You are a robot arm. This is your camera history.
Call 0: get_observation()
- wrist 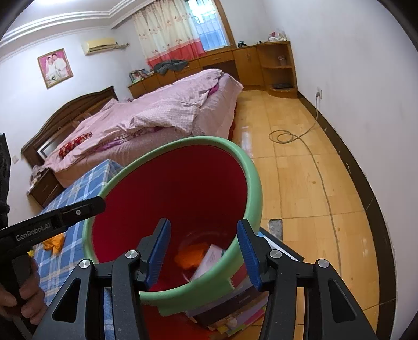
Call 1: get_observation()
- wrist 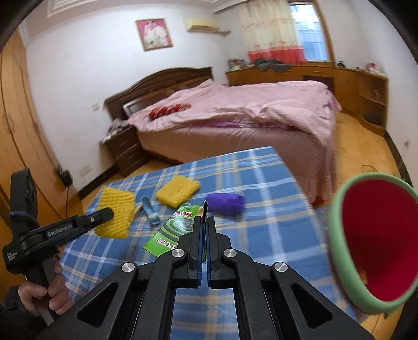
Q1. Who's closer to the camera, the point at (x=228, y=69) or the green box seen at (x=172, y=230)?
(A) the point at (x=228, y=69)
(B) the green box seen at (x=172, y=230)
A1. B

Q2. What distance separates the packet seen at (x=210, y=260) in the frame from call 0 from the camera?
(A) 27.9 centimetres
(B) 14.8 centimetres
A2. A

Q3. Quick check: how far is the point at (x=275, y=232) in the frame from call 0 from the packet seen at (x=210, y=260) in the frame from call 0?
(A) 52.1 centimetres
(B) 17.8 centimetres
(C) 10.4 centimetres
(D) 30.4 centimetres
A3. A

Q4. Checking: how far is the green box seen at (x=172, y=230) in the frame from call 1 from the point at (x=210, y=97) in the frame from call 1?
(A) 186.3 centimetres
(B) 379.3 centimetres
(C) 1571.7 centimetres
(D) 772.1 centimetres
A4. A

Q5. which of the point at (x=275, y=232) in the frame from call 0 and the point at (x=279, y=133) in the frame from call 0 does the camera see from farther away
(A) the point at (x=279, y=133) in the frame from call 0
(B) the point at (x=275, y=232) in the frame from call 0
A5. A

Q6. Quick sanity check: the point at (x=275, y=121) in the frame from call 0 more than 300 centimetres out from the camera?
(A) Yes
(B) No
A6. B

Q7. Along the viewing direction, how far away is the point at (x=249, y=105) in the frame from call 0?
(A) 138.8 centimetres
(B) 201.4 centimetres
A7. B

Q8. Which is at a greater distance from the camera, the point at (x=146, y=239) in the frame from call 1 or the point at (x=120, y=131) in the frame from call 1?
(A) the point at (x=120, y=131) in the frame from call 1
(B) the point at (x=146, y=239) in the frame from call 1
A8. A

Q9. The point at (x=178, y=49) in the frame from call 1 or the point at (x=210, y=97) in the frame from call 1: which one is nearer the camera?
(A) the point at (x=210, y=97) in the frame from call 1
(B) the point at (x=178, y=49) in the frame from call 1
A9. A

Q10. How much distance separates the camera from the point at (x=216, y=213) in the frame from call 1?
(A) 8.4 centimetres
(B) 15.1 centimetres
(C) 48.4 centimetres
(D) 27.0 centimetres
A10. D

